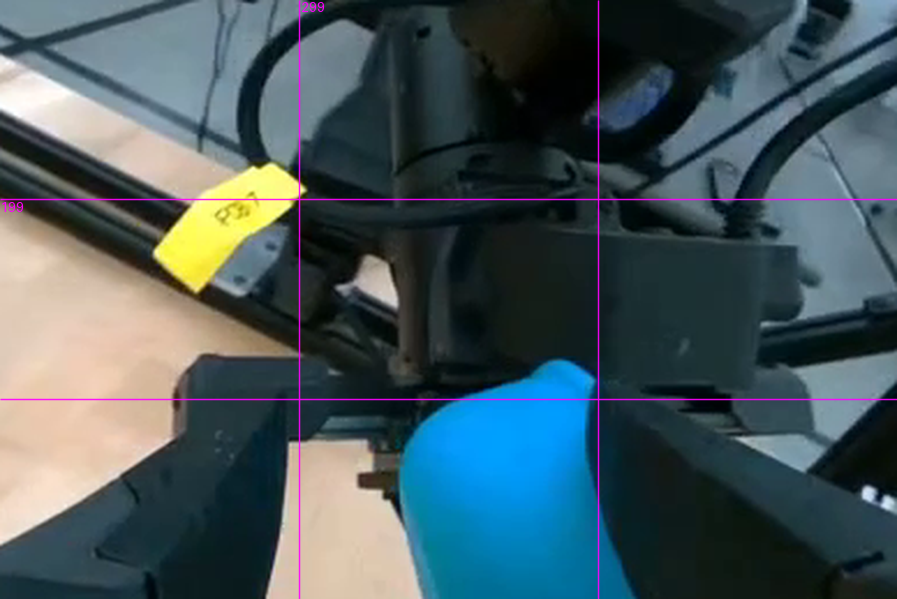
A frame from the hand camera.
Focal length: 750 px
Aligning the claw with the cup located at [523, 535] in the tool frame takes 1.2 cm to the right and 1.4 cm down.
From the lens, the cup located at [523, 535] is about 10.8 cm away.
